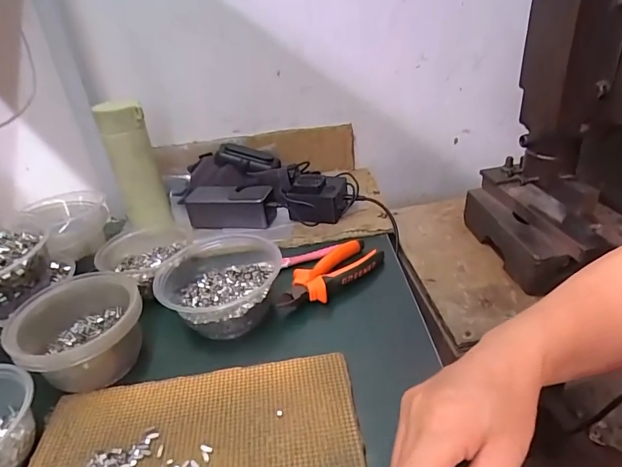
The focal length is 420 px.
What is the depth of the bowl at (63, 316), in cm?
41.7
